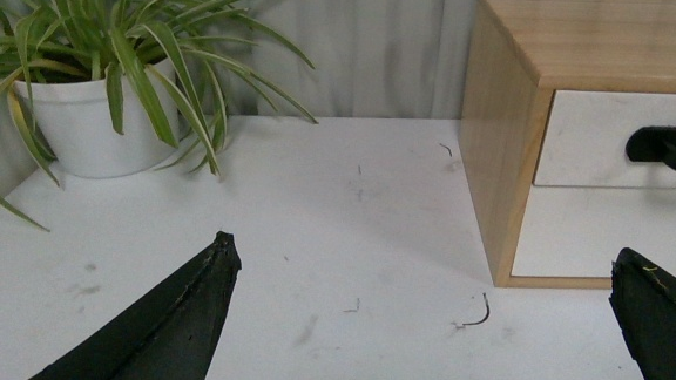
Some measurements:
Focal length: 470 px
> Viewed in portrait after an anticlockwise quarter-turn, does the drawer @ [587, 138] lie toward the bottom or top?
top
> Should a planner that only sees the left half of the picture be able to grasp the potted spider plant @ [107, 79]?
yes
